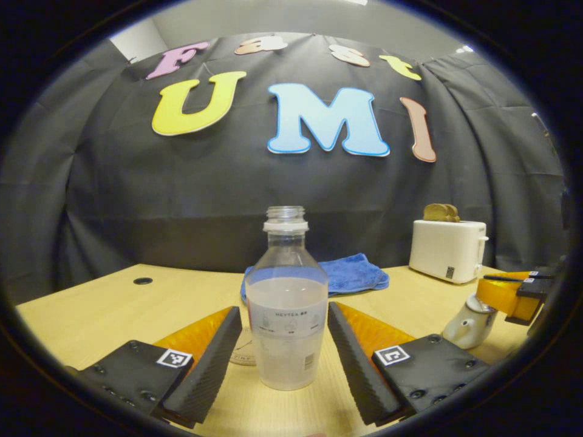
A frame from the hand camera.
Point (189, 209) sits 537 millimetres from the camera.
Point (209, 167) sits 539 millimetres from the camera.
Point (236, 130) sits 544 millimetres from the camera.
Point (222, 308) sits 343 millimetres from the camera.
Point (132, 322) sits 214 millimetres from the camera.
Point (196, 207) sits 539 millimetres from the camera.
